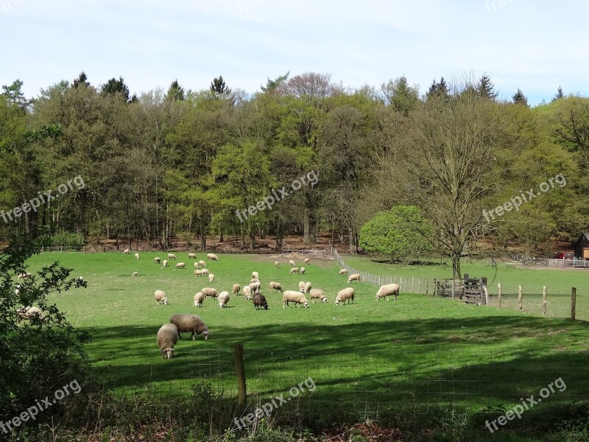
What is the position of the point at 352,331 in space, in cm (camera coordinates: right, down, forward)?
(241, 462, 2266)

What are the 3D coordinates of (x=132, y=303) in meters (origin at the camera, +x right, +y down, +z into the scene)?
(-10.15, 5.20, 34.16)

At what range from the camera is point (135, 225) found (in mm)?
79625

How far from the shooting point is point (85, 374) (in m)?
10.6

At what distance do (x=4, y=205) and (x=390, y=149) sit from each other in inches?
1949

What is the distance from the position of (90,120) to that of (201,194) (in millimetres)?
17304

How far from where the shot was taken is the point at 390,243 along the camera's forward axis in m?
64.6

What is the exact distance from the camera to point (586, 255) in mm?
72625

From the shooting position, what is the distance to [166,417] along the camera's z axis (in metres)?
9.75

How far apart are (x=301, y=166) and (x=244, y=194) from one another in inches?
389

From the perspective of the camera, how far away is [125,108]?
253 ft

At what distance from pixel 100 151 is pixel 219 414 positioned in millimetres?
66218

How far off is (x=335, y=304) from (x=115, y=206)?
46.8m

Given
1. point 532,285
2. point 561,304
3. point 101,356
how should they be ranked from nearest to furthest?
1. point 101,356
2. point 561,304
3. point 532,285

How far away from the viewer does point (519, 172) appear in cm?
6706

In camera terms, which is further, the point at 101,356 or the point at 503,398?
the point at 101,356

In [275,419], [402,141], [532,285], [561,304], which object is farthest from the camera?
[402,141]

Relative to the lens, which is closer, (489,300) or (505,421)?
(505,421)

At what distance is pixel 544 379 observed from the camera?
1342 centimetres

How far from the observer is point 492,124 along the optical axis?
42.8 m

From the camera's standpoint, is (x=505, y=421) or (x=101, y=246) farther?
(x=101, y=246)

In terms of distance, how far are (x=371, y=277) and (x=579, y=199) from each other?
43676 mm

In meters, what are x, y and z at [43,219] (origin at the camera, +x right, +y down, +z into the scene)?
(-33.15, -0.24, 71.69)
